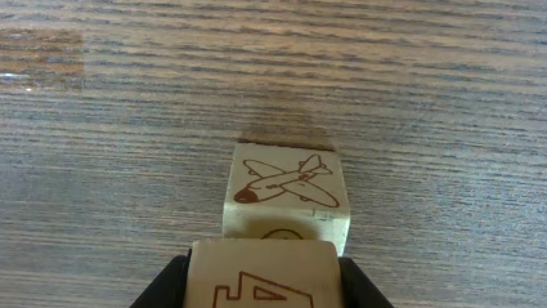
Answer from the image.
Could you check which is nearer to the camera, pixel <174, 266> or pixel <528, 70>? Use a full sentence.
Answer: Checking pixel <174, 266> against pixel <528, 70>, the one with less depth is pixel <174, 266>.
Pixel <308, 130> — depth? A rough figure will do. Use a full sentence.
Answer: From where the picture was taken, pixel <308, 130> is about 0.12 meters away.
Where along the depth axis is pixel <505, 169>, counting from the camera? A rough figure will do. Use a full sentence.
Answer: Seen from the camera, pixel <505, 169> lies at a depth of 0.13 meters.
Which is closer to the camera if you compare pixel <393, 266> and pixel <285, 56>? Use a full sentence.
Answer: Of pixel <393, 266> and pixel <285, 56>, the lower depth value goes to pixel <285, 56>.
